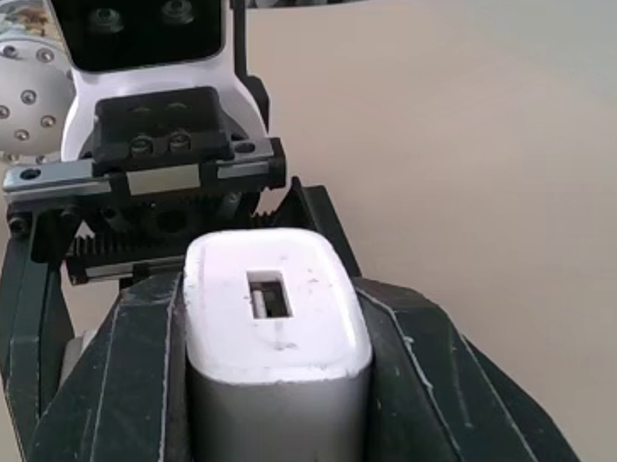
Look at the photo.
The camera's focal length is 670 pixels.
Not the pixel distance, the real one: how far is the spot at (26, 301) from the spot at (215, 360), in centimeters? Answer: 9.1 centimeters
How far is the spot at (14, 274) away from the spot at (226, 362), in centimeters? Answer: 10.4 centimeters
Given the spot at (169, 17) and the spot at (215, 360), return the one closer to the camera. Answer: the spot at (215, 360)
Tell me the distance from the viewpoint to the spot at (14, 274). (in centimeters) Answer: 15.8 centimeters
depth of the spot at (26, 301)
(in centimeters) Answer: 14.9 centimeters
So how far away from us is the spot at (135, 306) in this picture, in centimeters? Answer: 7.9 centimeters
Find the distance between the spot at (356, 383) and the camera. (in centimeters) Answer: 7.8 centimeters
